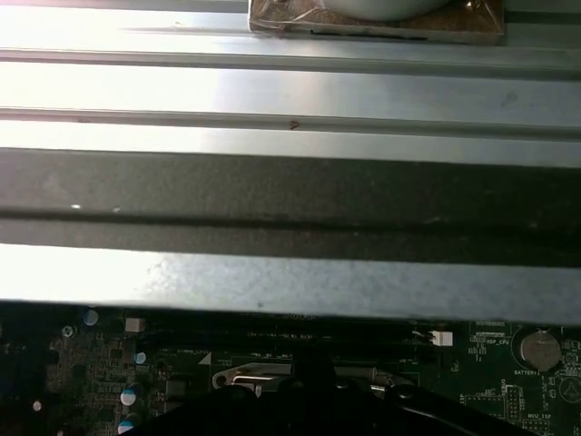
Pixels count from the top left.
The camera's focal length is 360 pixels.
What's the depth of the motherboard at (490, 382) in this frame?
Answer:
Approximately 183mm.
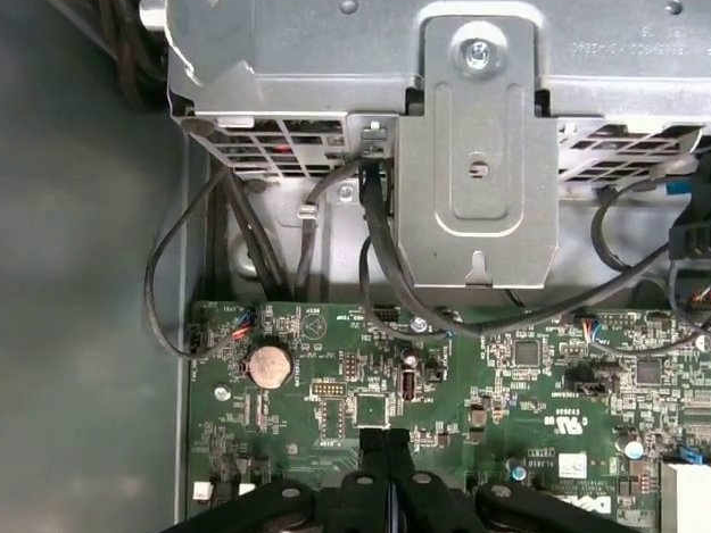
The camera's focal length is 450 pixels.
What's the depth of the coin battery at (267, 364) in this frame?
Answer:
Approximately 212mm.
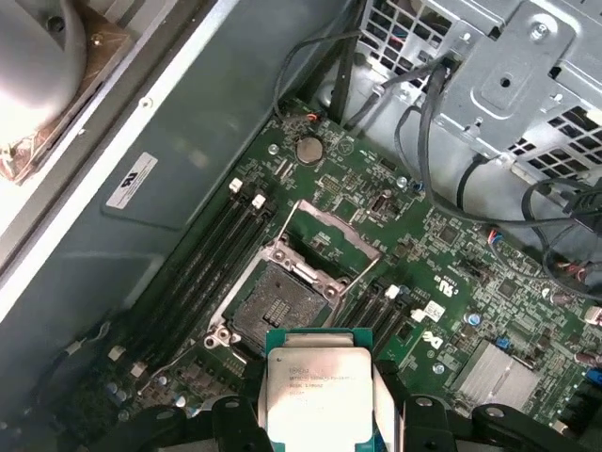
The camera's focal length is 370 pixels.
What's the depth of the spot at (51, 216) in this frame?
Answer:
Approximately 135mm.
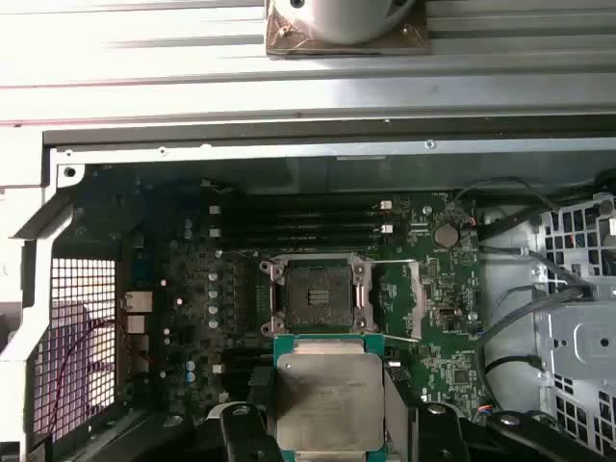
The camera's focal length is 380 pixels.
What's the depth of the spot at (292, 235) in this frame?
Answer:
Approximately 342mm.
